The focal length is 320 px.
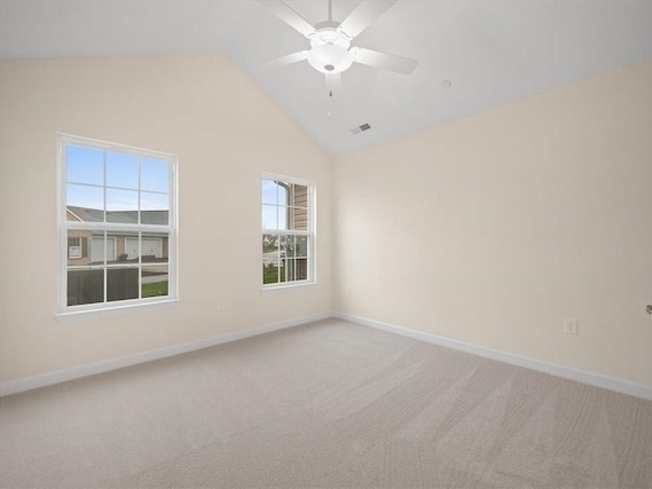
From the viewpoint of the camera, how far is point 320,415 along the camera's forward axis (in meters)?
2.20

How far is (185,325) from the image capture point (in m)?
3.48

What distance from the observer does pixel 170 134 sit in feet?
11.0

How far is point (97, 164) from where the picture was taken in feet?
10.0

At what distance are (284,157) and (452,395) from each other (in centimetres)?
335

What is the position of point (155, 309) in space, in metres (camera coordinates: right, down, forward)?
(-1.70, 0.65, 3.28)

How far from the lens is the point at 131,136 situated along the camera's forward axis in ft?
10.3

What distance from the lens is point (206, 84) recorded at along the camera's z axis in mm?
3538

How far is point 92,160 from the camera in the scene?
9.93 ft

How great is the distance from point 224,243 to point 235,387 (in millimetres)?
1687

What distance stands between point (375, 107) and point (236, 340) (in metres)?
3.15

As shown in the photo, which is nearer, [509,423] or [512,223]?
[509,423]

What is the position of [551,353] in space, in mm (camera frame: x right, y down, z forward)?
(2031, 977, 2804)

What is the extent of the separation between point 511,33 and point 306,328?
12.3 ft

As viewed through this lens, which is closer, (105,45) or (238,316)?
(105,45)

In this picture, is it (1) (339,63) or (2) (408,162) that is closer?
(1) (339,63)

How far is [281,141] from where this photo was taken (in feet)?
14.0

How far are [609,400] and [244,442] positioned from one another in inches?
103

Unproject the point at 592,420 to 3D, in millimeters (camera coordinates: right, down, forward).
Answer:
(1757, 1159, 2041)

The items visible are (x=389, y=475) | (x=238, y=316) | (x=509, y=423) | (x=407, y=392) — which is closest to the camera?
(x=389, y=475)

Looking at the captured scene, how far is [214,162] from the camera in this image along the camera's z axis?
3687 millimetres

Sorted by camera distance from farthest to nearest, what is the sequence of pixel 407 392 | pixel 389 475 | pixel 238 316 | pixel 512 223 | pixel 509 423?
1. pixel 238 316
2. pixel 512 223
3. pixel 407 392
4. pixel 509 423
5. pixel 389 475

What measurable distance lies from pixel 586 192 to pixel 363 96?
7.64ft
